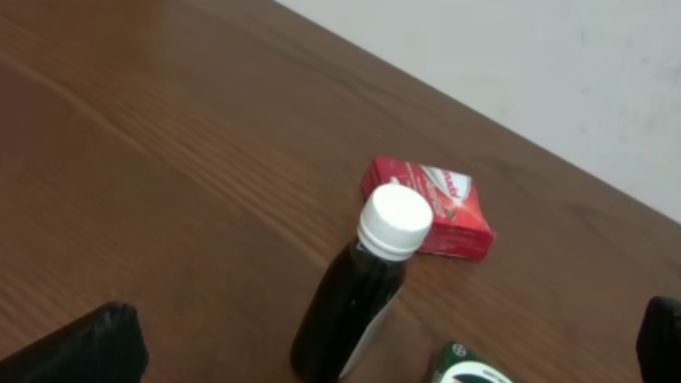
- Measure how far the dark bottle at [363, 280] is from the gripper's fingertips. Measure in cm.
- around 13.6 centimeters
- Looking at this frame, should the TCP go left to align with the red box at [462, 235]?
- no
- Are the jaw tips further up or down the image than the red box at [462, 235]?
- down
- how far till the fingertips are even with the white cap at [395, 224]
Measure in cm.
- around 10.9 centimeters
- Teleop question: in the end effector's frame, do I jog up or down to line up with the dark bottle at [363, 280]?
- down
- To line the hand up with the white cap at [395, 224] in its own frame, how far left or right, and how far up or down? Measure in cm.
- right 0.7 centimeters / down 5.3 centimeters
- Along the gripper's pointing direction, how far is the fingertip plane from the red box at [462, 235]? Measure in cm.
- around 23.8 centimeters
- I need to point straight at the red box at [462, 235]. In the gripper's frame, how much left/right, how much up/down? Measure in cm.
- right 6.0 centimeters / down 15.3 centimeters
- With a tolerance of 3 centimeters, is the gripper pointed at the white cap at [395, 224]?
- no
